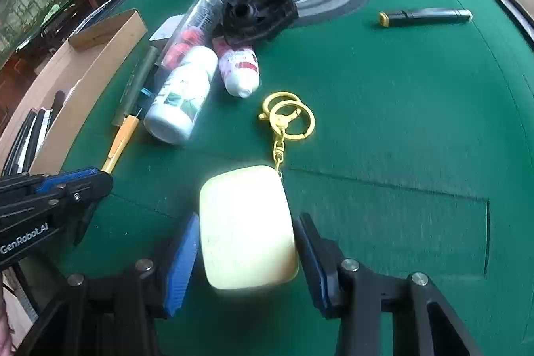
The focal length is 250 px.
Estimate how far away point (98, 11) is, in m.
0.421
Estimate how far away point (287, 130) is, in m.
0.147
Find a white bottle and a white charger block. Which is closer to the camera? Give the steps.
White bottle: at (173, 112), depth: about 13.9 cm
White charger block: at (248, 248), depth: about 9.7 cm
Compare the depths: 9.7 < 13.9
Answer: white charger block
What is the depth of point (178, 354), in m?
0.095
